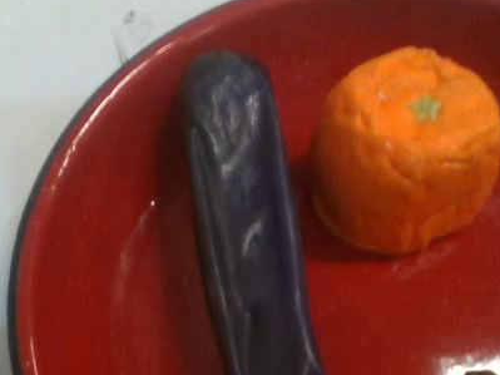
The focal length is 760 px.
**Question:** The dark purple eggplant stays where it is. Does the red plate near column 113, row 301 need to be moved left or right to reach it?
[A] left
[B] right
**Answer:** B

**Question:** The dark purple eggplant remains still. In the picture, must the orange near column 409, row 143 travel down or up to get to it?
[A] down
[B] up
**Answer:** A

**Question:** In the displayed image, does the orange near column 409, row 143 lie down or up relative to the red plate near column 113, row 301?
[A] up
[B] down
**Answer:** A

